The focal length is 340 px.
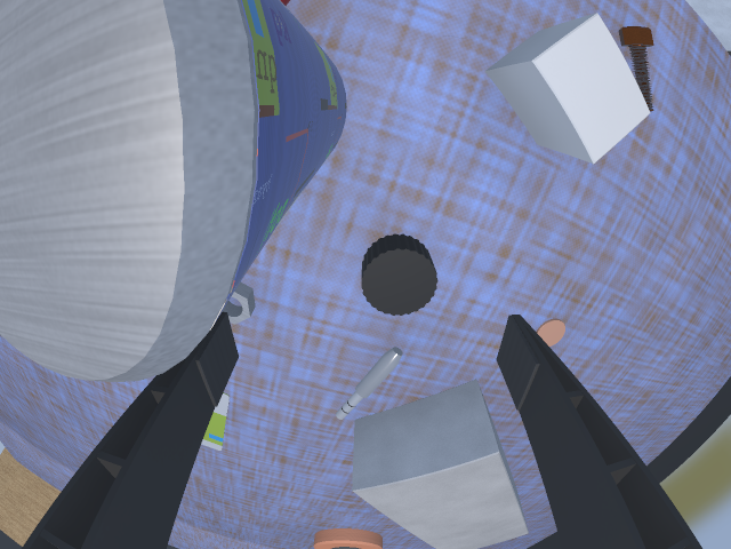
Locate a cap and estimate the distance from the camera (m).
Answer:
[398, 275], 0.144 m

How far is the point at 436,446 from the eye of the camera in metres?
0.170

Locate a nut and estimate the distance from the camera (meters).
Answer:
(247, 302), 0.160 meters

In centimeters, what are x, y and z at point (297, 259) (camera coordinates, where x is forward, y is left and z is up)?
(15.9, 3.3, 0.7)

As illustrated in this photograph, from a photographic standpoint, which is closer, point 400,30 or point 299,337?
point 400,30

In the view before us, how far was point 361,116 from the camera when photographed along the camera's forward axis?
0.420 ft

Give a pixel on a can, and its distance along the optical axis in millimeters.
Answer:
(147,169), 20 millimeters

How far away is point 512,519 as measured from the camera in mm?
206

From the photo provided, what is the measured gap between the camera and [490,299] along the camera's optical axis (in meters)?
0.170

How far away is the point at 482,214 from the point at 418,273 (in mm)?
42

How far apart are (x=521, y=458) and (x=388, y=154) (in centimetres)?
27.8

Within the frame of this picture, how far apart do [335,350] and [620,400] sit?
0.824ft

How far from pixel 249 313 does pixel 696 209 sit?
278 mm

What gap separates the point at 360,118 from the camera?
129mm

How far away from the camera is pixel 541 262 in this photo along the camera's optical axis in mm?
159

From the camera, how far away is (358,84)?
122 mm

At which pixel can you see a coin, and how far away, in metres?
[552, 331], 0.178 metres

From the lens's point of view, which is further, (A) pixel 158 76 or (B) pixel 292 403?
(B) pixel 292 403

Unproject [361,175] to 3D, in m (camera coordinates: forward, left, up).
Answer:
(0.140, 0.002, 0.042)

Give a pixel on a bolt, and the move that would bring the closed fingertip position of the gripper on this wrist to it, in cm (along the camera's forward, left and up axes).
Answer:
(637, 53), offset (0.8, -12.6, 12.0)

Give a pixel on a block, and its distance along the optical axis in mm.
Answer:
[572, 88], 80 mm

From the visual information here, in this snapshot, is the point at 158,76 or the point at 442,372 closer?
the point at 158,76

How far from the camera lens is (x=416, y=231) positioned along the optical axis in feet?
0.500
